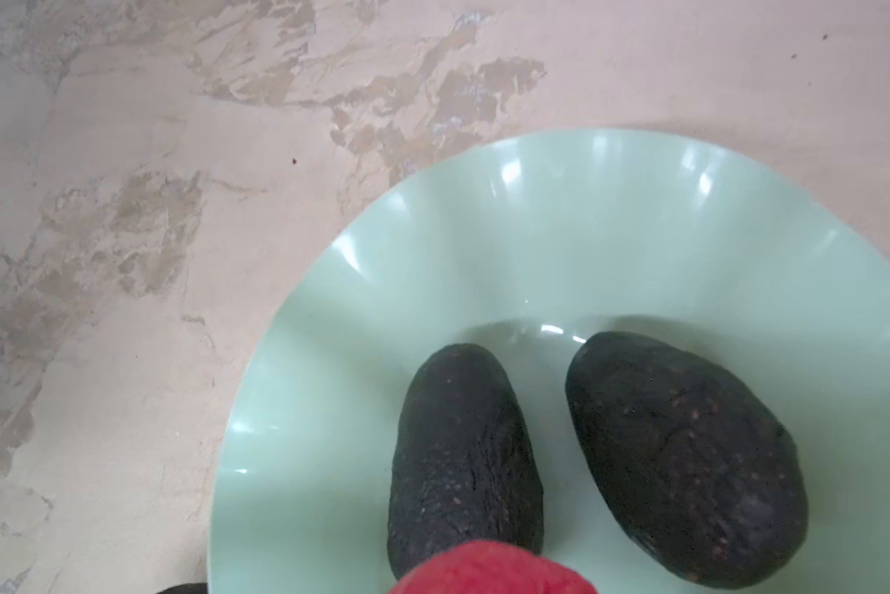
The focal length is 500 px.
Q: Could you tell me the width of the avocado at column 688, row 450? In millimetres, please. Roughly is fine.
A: Something like 54 millimeters.
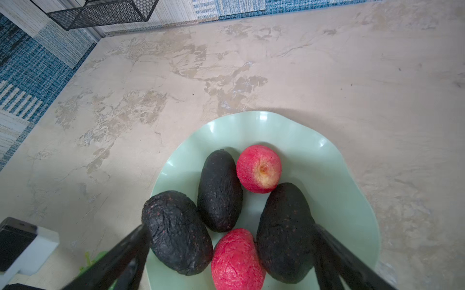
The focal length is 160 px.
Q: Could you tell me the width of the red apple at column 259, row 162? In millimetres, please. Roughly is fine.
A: Something like 52 millimeters.
